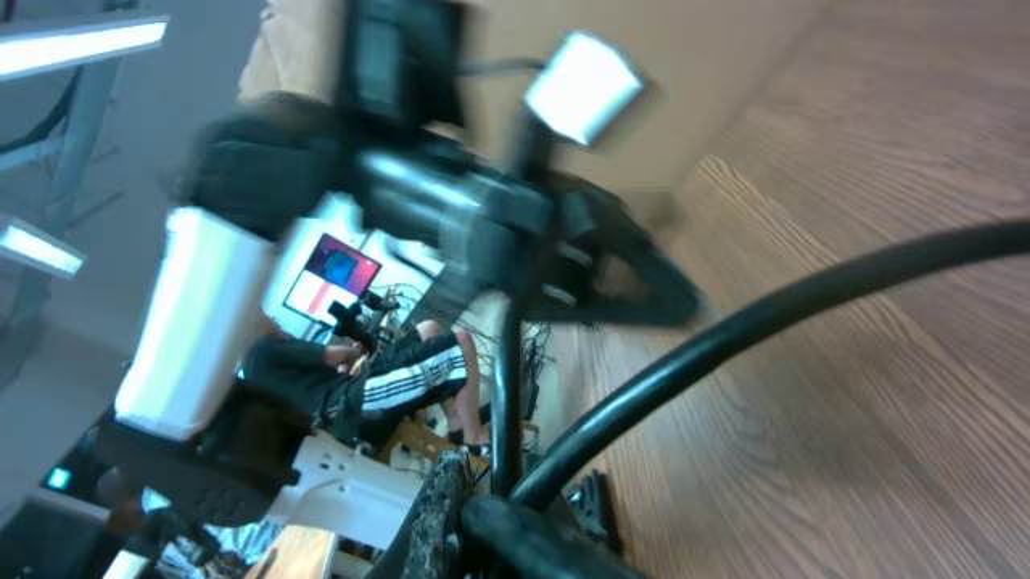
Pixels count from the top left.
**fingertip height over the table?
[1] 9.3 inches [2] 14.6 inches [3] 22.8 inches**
2

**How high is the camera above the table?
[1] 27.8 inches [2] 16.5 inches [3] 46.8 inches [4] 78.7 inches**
2

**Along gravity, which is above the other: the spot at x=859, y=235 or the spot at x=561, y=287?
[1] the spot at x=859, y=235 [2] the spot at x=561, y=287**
2

